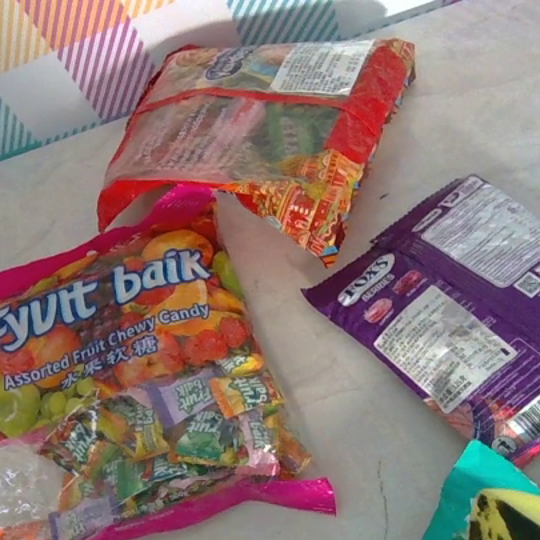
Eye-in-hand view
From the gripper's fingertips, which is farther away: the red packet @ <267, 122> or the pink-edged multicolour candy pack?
The red packet
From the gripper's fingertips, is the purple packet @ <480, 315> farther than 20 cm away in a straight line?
Yes
